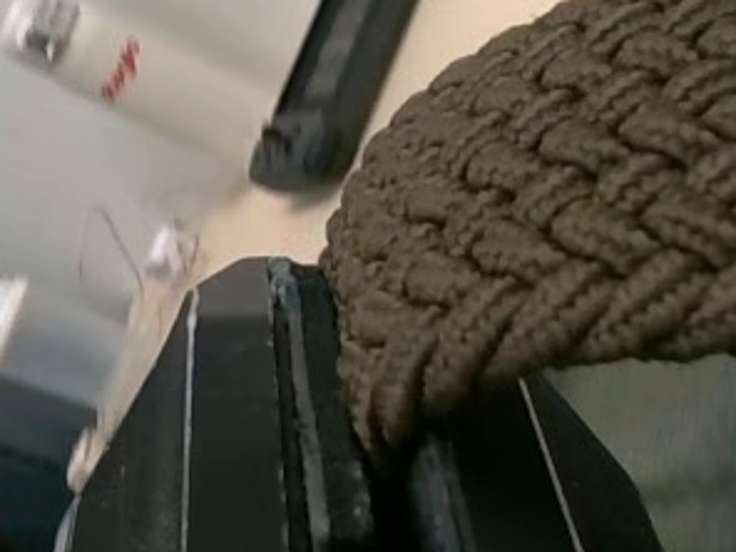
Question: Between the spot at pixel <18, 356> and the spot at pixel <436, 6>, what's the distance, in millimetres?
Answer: 437

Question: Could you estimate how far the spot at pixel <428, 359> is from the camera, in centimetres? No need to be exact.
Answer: 6

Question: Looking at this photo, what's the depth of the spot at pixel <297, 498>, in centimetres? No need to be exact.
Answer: 6

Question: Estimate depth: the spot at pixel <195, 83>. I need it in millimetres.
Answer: 743

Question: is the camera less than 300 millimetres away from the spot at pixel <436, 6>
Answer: no

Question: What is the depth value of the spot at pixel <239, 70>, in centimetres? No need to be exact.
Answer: 78

